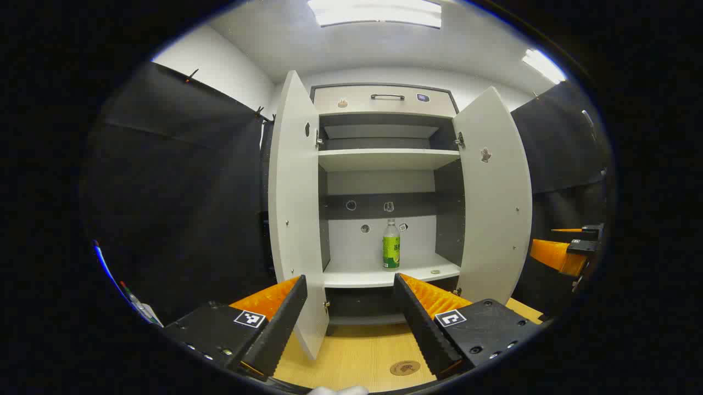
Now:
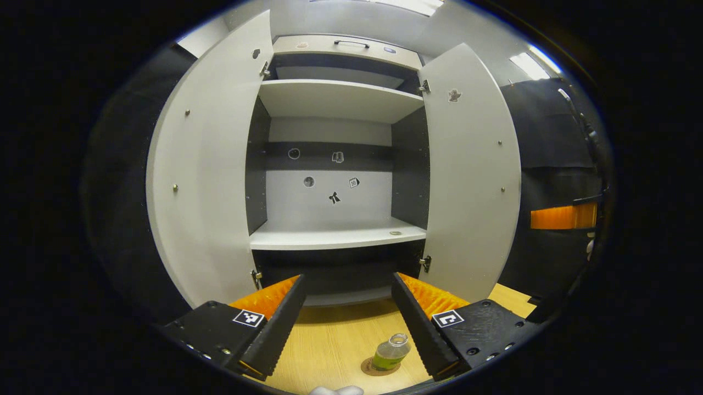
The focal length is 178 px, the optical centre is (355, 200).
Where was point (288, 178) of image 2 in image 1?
[347, 226]
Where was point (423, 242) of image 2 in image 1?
[456, 279]
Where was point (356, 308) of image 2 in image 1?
[400, 329]
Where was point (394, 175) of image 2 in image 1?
[437, 218]
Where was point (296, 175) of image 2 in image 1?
[354, 223]
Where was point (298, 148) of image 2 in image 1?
[354, 200]
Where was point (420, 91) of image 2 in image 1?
[456, 144]
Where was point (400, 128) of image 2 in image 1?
[441, 174]
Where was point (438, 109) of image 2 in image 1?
[471, 161]
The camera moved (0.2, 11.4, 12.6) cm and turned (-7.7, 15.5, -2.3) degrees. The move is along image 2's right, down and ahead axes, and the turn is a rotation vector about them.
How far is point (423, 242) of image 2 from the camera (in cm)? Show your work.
In image 1: (456, 279)
Lens distortion: too large to triangulate
Estimated depth ≈ 50.0 cm
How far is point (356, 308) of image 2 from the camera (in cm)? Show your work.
In image 1: (400, 329)
Lens distortion: too large to triangulate
Estimated depth ≈ 54.3 cm
